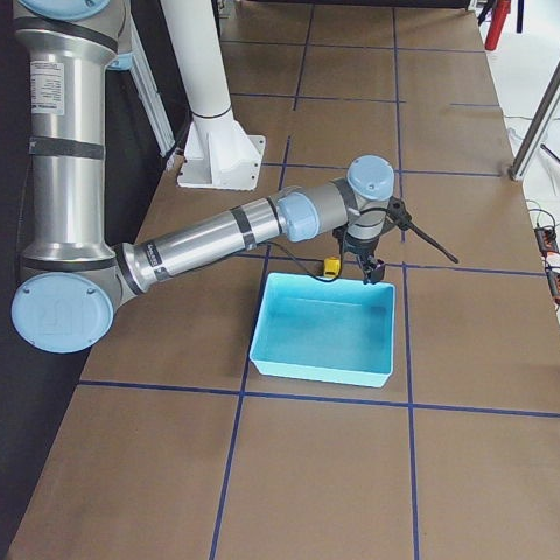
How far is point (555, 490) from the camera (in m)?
0.904
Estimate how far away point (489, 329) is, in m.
1.121
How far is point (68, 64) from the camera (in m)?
0.536
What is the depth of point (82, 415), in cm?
99.5
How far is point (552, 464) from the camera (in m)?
0.932
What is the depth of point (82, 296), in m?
0.567
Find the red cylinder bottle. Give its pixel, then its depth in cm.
(499, 18), 202.1 cm
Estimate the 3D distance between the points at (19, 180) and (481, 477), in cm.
115.8
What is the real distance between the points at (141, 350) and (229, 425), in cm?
30.6
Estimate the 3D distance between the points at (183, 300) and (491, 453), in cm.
84.5
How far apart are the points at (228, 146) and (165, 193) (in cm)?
25.6
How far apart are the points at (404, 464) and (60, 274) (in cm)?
75.9
